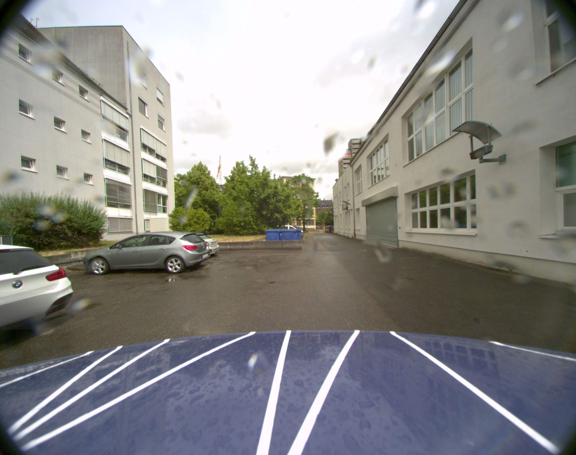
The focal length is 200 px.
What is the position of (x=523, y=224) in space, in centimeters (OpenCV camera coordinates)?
(597, -12, 516)

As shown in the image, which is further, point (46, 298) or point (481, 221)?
point (481, 221)

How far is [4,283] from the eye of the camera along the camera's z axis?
2722mm

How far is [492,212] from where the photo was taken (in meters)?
5.99

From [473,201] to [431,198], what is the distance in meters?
5.18

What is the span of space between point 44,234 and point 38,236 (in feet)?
0.71

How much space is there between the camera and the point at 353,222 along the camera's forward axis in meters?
23.1

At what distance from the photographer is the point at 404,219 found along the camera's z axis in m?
11.5

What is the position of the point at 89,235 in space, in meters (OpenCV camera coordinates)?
(-9.42, 0.26, 9.55)

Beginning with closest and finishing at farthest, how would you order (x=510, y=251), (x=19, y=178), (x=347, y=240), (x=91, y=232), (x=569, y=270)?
(x=569, y=270)
(x=510, y=251)
(x=91, y=232)
(x=19, y=178)
(x=347, y=240)

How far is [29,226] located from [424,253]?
1655 cm

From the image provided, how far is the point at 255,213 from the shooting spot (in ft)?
68.0

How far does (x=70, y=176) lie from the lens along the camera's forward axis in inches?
527

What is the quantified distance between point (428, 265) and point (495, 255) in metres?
1.79

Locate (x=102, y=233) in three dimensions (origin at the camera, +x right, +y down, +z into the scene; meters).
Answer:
(-9.36, 0.21, 10.14)

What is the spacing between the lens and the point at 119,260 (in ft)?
23.0

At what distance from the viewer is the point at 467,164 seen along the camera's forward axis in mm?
6856

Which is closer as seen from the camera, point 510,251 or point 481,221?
point 510,251

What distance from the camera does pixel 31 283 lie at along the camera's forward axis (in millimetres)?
3016

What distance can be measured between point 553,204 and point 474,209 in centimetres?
243

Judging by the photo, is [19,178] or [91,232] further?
[19,178]

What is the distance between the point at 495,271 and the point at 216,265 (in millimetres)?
9933

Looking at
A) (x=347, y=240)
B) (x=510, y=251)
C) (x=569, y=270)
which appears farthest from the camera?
(x=347, y=240)
